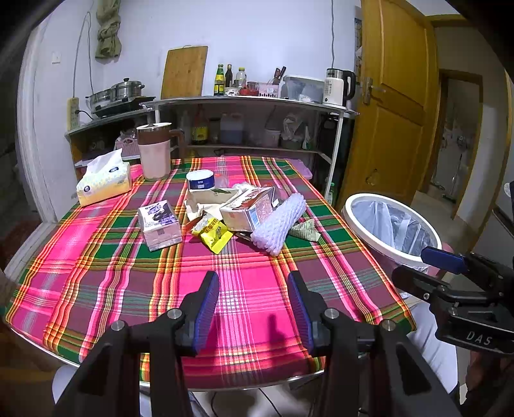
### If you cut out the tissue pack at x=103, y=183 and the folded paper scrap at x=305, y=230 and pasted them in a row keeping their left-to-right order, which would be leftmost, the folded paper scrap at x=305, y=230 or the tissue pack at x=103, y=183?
The tissue pack

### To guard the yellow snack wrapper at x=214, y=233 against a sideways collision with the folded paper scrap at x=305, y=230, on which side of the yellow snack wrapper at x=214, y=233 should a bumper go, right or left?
Right

